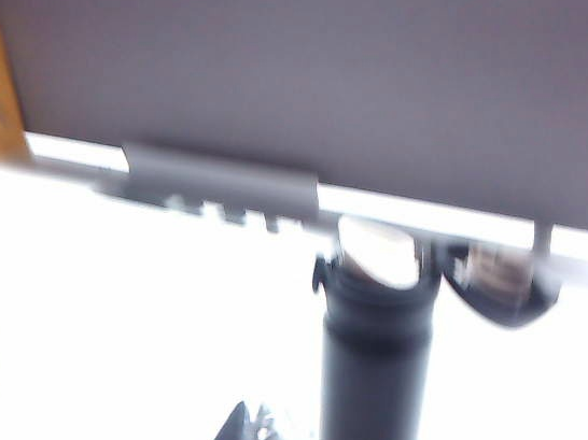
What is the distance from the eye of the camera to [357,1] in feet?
2.073

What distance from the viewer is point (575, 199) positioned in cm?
62.5

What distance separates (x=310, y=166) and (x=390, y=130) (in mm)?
141

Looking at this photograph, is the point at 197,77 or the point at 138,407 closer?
the point at 138,407

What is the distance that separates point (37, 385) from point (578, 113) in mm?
656

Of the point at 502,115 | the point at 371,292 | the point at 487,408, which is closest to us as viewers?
the point at 371,292

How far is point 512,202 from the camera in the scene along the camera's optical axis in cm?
66.0

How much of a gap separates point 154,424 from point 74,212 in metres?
0.486

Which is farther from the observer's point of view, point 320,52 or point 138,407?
point 320,52

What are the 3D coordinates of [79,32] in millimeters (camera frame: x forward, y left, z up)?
(841, 367, 321)

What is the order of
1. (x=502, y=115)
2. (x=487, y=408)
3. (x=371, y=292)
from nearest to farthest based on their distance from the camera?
1. (x=371, y=292)
2. (x=487, y=408)
3. (x=502, y=115)

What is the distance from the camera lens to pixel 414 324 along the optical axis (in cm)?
25.1

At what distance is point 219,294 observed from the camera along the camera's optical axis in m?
0.600

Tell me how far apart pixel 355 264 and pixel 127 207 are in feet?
2.127

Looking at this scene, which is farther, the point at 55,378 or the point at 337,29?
the point at 337,29

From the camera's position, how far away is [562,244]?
66.0 cm

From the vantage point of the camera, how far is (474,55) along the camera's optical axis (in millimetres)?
602

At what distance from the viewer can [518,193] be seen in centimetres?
65.1

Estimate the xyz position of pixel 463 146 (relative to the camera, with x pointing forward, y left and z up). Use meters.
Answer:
(0.655, -0.228, 0.098)

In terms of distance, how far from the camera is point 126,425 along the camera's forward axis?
1.402 ft

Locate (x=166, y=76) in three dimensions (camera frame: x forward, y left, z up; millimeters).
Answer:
(806, 210, 236)

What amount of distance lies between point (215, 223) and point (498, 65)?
0.455 meters

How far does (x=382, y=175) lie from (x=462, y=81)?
0.563 ft
